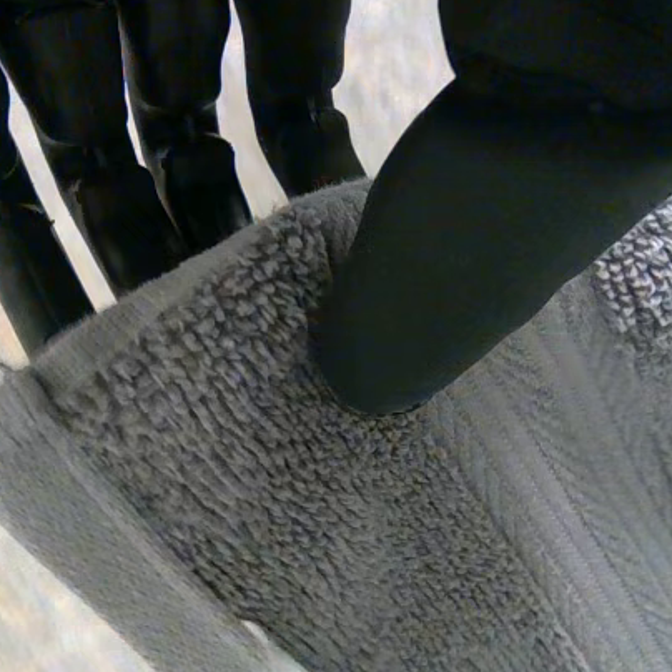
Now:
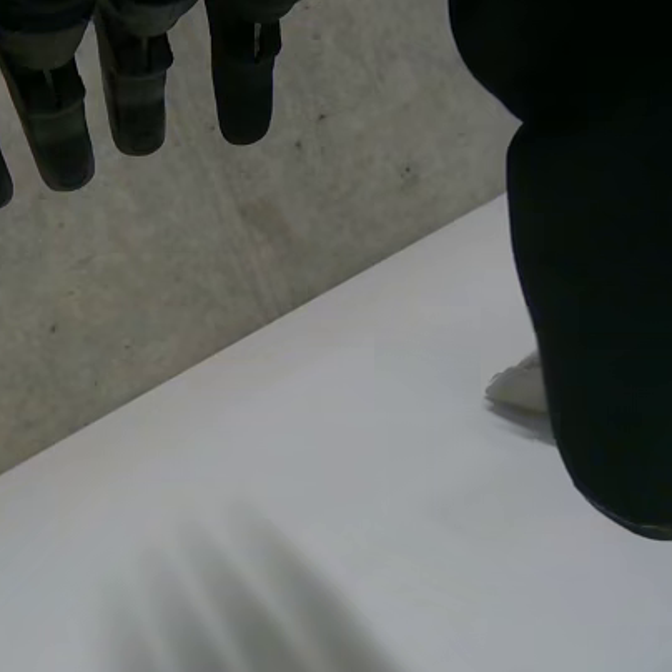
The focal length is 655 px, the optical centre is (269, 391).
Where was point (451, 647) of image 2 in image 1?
out of view
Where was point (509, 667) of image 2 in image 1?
out of view
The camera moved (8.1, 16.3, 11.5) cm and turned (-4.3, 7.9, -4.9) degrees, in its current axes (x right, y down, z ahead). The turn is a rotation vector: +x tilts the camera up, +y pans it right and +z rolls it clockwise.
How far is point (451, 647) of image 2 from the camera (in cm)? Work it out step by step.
Match in image 1: out of view, so can't triangulate
Depth by eye ≈ 22.1 cm
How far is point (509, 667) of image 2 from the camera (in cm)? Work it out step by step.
Match in image 1: out of view, so can't triangulate
Depth by eye ≈ 20.5 cm
